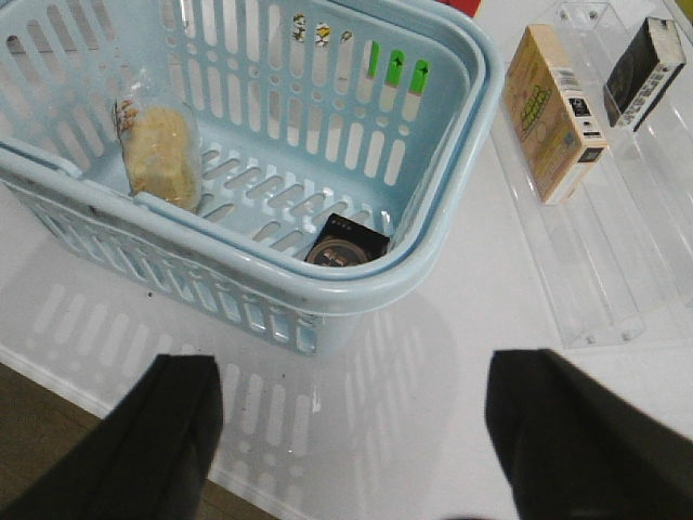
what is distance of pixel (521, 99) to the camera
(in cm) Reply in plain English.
It's about 52.7 cm away.
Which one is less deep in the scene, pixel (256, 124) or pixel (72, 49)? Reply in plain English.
Pixel (72, 49) is the nearer one.
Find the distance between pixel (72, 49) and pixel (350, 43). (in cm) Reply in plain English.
I'd say 20.2 cm.
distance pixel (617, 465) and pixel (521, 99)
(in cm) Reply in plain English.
50.5 cm or so.
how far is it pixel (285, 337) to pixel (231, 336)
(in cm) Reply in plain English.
I'd say 5.1 cm.
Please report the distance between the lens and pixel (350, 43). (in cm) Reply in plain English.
38.2 cm from the camera.
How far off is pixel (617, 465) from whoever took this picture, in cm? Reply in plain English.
7.4 cm or so.
